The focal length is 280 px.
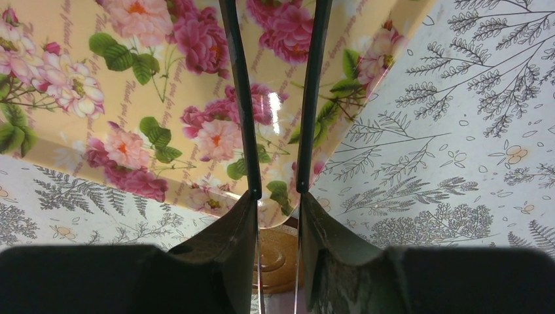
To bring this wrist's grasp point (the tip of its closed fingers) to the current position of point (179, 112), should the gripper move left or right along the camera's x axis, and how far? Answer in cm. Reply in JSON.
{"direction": "left", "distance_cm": 6.2}

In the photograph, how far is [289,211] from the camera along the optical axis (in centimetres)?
21.1

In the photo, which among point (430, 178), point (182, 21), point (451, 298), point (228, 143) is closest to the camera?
point (451, 298)

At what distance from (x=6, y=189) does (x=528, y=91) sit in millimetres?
376

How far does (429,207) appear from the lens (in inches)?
9.24

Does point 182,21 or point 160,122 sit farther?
point 160,122

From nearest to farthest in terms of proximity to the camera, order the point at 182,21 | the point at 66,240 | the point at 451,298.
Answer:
the point at 451,298, the point at 182,21, the point at 66,240

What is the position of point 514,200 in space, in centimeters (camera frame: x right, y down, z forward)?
(19.3, 3.3, 23.1)

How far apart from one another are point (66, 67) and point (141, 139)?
5.6cm

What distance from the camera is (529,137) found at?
7.66 inches

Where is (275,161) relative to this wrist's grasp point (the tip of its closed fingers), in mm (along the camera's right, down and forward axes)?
(-3, -18, 51)

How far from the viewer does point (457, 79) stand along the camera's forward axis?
170 millimetres

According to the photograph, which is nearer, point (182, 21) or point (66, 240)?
point (182, 21)

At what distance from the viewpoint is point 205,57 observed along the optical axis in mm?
156

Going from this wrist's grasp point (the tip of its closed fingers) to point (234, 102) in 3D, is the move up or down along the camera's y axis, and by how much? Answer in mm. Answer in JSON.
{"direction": "up", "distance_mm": 54}

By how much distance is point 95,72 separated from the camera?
0.527 feet

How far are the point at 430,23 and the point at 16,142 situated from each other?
26.2cm

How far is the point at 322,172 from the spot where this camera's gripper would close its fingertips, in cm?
7.0

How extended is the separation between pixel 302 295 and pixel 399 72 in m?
0.226

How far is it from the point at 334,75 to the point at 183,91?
89mm

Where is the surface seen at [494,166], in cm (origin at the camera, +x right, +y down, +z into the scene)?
(16.0, 0.5, 21.0)

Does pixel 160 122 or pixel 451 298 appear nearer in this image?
pixel 451 298

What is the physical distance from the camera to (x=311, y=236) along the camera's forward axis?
8.9 centimetres

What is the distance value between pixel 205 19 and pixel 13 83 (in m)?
0.124

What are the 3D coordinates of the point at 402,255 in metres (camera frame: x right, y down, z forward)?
(0.015, 0.011, 0.033)

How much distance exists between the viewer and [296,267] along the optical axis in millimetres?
267

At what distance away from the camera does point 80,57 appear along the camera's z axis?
6.13 inches
